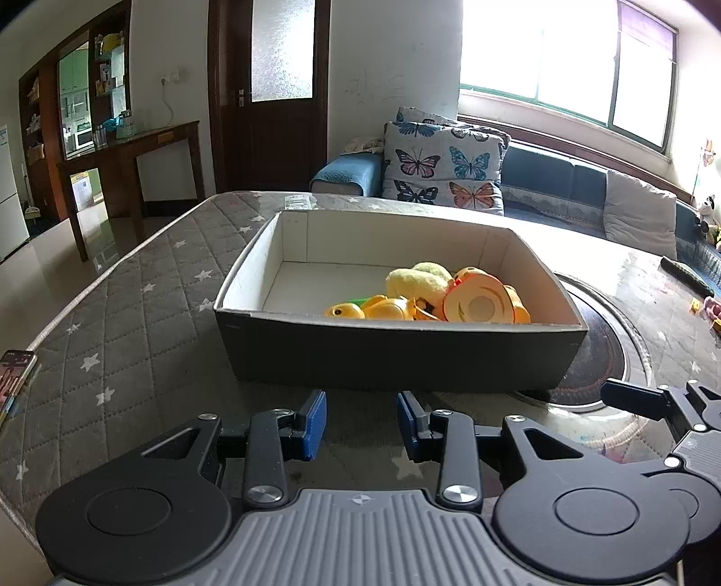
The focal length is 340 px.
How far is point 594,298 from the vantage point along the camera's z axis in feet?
1.29

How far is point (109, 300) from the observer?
13.31 inches

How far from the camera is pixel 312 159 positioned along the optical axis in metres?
2.10

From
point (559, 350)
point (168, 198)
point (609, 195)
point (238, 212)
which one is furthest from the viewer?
point (168, 198)

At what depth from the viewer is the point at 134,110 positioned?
1.80 meters

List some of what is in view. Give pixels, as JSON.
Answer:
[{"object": "phone", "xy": [13, 383]}, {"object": "remote", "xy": [685, 272]}]

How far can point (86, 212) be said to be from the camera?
2484mm

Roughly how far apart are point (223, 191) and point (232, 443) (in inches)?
100.15

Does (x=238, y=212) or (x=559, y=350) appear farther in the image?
(x=238, y=212)

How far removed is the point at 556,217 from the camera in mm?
1652

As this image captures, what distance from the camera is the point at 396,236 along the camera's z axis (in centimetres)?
37.5

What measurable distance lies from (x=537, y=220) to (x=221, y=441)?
186.1cm

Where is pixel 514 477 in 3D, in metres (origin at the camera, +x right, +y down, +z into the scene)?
(0.038, 0.041, 0.072)

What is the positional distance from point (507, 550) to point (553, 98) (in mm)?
3017

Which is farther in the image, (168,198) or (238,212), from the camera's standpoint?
(168,198)

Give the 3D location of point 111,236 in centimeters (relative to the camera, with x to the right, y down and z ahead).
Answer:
(-208.2, -66.7, 213.9)

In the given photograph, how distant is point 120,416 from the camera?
0.21 metres

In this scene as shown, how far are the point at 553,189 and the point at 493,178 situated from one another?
1.559 feet
